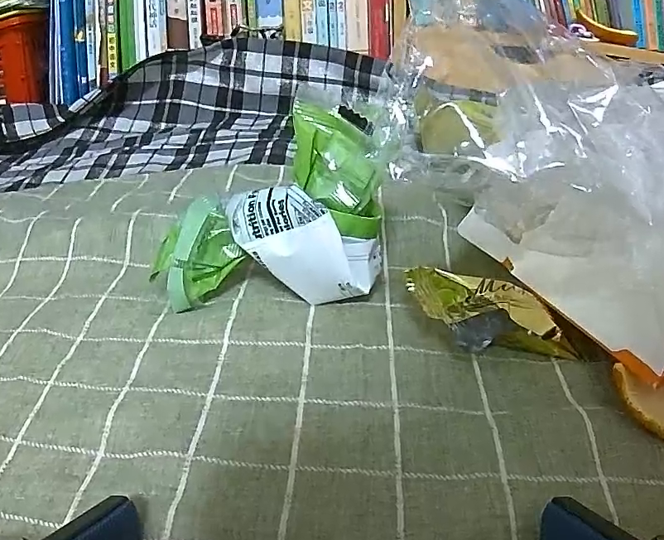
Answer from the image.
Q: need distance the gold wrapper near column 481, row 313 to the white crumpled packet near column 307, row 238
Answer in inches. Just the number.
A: 2.7
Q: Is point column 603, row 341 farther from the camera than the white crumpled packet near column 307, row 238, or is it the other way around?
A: white crumpled packet near column 307, row 238
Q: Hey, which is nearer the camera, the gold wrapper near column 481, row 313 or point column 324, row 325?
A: gold wrapper near column 481, row 313
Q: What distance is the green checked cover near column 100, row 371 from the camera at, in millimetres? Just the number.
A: 211
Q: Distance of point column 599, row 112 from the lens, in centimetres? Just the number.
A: 15.8
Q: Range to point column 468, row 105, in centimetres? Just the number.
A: 15.9
